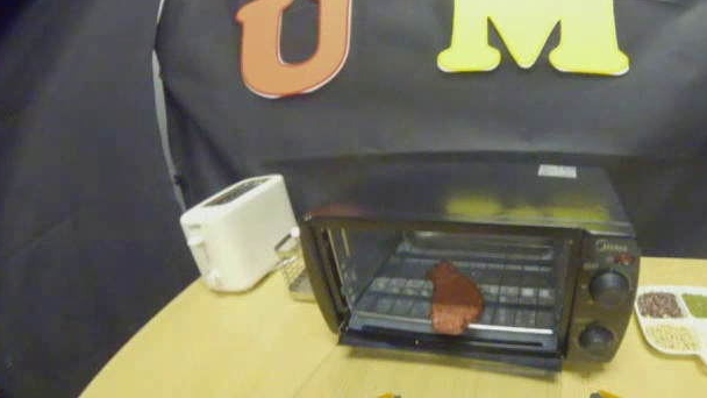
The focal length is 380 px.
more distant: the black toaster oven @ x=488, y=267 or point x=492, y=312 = black toaster oven @ x=488, y=267
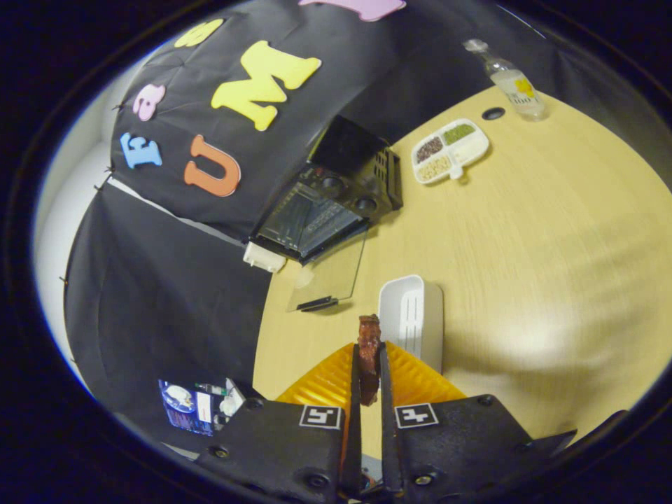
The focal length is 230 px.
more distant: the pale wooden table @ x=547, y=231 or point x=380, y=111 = point x=380, y=111
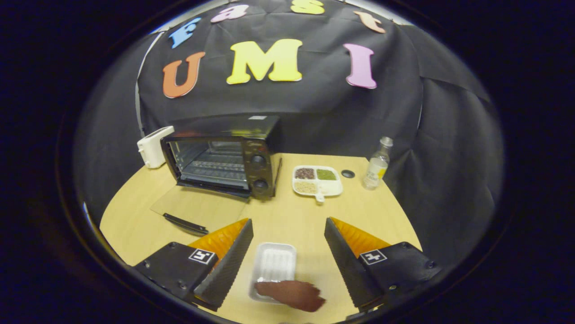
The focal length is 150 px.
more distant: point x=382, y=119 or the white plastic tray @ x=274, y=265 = point x=382, y=119
